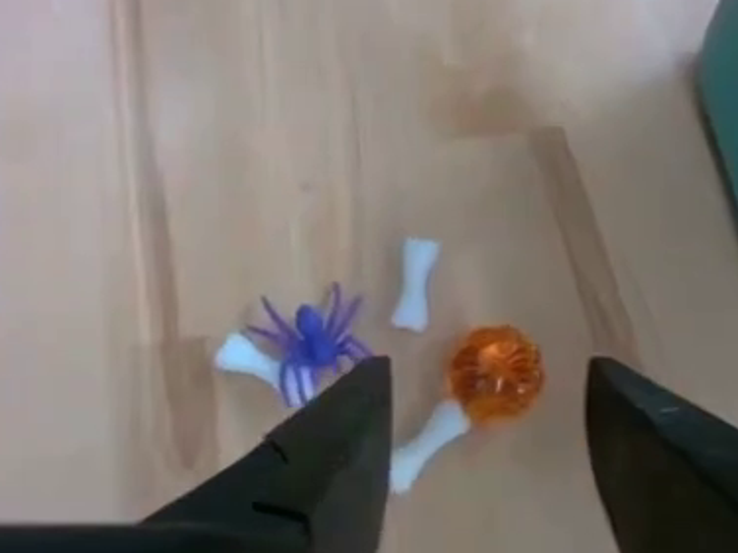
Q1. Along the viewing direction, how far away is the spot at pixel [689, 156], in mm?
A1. 186

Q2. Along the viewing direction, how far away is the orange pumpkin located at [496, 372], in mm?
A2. 152

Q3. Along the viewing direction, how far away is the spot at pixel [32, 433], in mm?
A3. 154

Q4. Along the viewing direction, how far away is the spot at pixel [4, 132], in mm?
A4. 184

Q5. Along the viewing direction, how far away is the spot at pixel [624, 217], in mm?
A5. 178

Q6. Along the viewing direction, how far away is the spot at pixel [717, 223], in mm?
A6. 177

